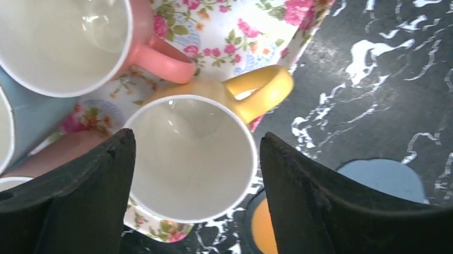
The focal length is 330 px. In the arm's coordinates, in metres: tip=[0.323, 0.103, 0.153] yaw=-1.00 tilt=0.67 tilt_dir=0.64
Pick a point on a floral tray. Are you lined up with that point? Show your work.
Floral tray: pixel (242, 27)
Where the gripper would land if lowered straight down: (207, 85)
Gap right in the picture: about 0.029 m
Gap up in the picture: about 0.048 m
Picture right, in the arm's axes = (cos(yaw), sin(yaw)) = (cos(-1.00), sin(-1.00)) = (0.540, -0.841)
Picture up, in the arm's axes = (-sin(yaw), cos(yaw)) = (0.841, 0.540)
Move = gap right * picture right + gap up * picture up = 0.029 * (0.540, -0.841) + 0.048 * (0.841, 0.540) = (0.056, 0.002) m
Goal = tip + move = (0.323, 0.103) + (0.056, 0.002) = (0.379, 0.105) m
Length of the move = sqrt(0.056^2 + 0.002^2) = 0.056 m
Lined up (within 0.02 m)? 0.056 >= 0.02, so no
